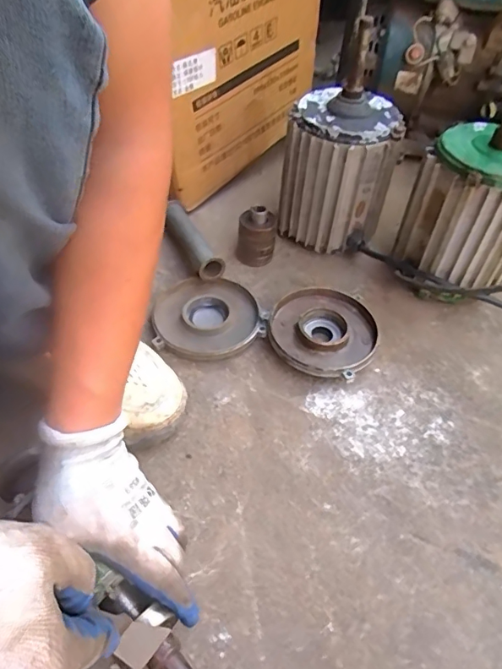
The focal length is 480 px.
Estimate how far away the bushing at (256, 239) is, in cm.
65.5
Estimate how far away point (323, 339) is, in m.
0.555
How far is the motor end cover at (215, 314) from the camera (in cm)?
58.9
